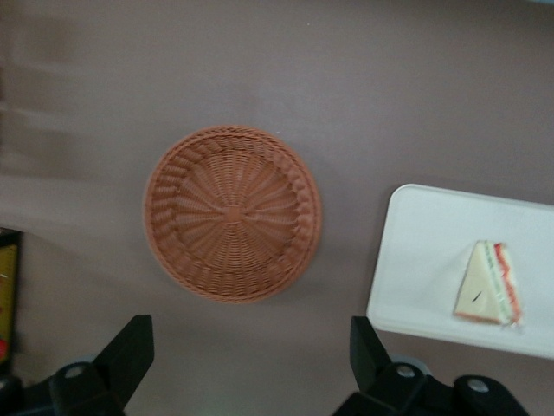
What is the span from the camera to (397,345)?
0.61 m

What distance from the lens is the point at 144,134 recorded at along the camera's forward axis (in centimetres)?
58.8

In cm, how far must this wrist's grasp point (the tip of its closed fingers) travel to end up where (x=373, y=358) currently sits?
6.7

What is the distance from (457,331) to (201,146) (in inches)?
21.81

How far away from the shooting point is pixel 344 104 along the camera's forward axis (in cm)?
56.1

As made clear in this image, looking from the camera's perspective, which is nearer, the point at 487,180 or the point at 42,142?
the point at 487,180

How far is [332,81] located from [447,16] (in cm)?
20.6

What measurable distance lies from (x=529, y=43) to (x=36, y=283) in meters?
0.96

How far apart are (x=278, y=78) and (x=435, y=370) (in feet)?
1.95

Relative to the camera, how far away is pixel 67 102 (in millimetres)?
589

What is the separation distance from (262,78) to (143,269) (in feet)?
1.33

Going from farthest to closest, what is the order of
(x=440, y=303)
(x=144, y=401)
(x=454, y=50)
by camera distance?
(x=144, y=401)
(x=440, y=303)
(x=454, y=50)

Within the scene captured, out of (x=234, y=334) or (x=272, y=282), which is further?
(x=234, y=334)

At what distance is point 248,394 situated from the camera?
25.25 inches

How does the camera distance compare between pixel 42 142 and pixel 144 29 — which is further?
pixel 42 142

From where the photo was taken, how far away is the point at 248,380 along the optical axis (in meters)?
0.64

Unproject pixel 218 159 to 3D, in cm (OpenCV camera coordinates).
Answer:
(-10.3, -9.1, 57.1)

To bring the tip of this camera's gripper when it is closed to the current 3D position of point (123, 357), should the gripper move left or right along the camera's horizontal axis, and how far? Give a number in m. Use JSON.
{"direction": "left", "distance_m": 0.044}

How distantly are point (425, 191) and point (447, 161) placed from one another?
0.06 metres

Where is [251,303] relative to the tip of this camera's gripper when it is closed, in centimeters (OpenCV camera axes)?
(-3.9, 11.5, 45.4)

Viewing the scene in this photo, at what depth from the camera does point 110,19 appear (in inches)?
22.28

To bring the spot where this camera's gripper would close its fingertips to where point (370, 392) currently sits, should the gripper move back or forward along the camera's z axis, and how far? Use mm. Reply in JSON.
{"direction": "back", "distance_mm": 71}

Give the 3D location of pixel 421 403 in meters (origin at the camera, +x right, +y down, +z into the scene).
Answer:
(0.041, 0.055, 0.096)

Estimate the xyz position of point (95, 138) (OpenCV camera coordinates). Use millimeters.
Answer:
(-327, -132, 594)

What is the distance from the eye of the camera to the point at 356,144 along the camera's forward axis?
56.9 centimetres

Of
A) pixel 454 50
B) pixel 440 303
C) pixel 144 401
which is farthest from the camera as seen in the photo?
pixel 144 401

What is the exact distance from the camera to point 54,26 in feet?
1.88
